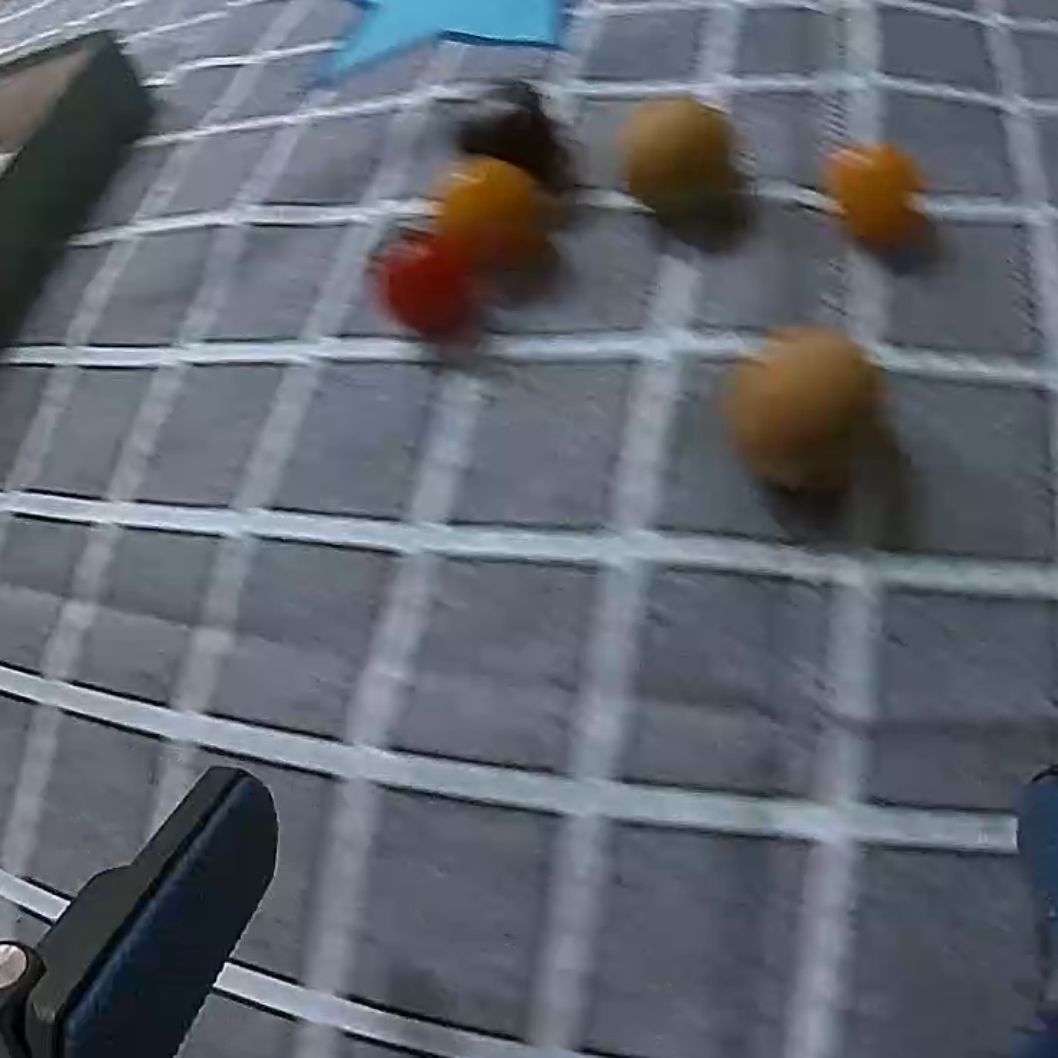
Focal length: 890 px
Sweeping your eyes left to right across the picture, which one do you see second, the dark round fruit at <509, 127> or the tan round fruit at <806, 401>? The tan round fruit.
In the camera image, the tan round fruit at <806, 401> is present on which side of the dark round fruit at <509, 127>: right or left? Right.
